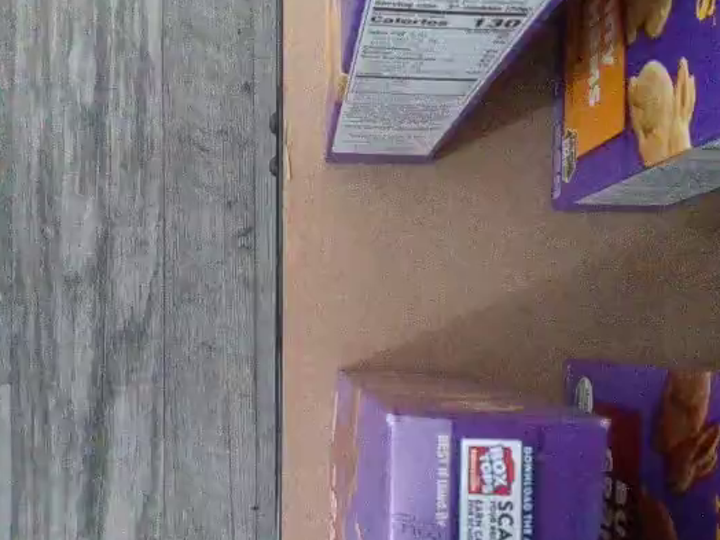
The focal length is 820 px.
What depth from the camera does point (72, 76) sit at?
43.9 cm

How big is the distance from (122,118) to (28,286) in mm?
100

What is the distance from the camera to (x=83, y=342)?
1.410 feet

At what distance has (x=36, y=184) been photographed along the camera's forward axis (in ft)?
1.42

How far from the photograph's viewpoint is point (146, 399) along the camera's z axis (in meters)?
0.43

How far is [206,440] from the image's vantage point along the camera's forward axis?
430 millimetres

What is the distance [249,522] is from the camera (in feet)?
1.40

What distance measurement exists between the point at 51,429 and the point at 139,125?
16.4cm

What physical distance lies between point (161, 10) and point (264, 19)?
0.05 metres

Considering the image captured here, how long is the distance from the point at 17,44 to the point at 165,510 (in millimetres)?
253

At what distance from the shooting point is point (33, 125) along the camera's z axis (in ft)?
1.43

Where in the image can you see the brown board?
(458, 264)

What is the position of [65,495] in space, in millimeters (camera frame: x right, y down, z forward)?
(-151, 116, 423)

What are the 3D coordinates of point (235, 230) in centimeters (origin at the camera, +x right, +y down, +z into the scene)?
(-6.6, -2.1, 43.8)

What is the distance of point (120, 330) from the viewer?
43.1 cm
